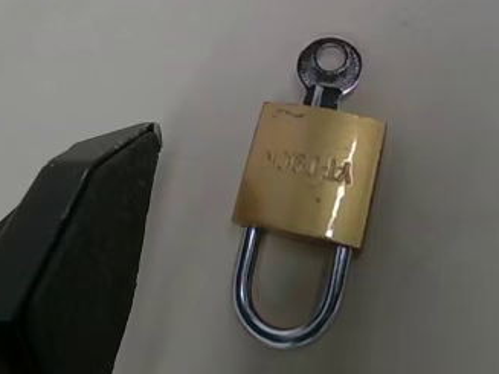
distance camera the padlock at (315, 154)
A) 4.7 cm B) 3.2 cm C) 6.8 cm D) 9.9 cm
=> D)
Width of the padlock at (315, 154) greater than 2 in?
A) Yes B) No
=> B)
